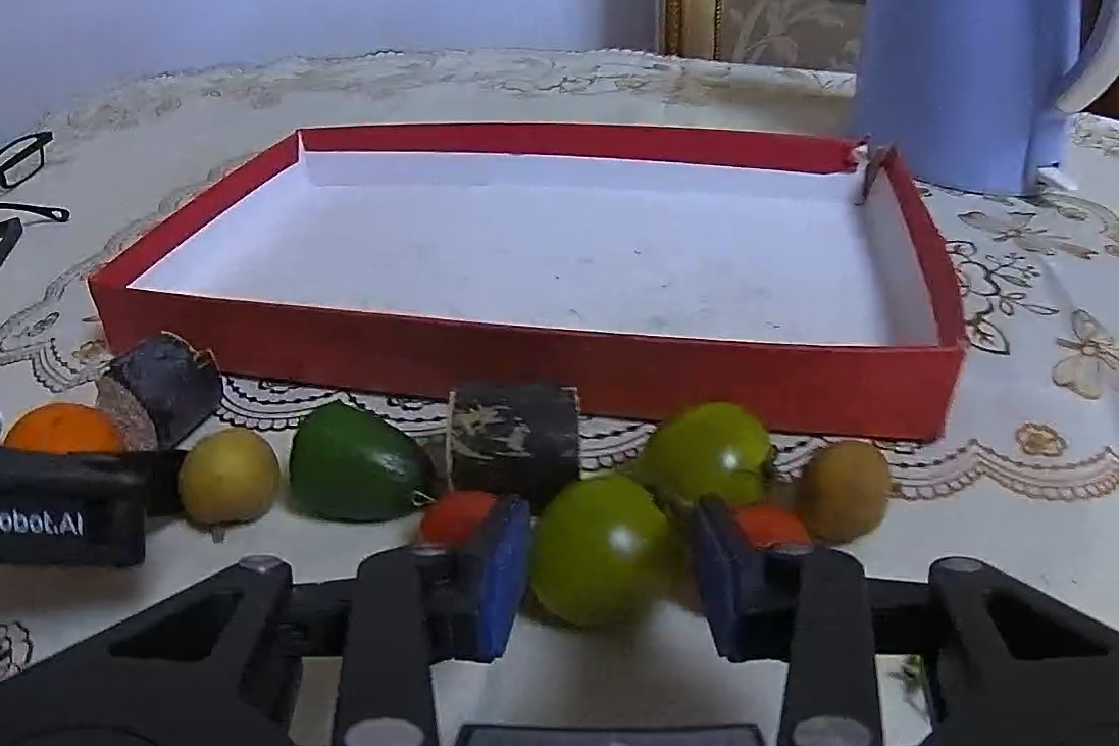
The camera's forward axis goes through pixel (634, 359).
In the camera's frame, with x right, y up, z backward, what is the (x, y, z) position of the blue kettle in meters?
(0.206, 0.149, -0.381)

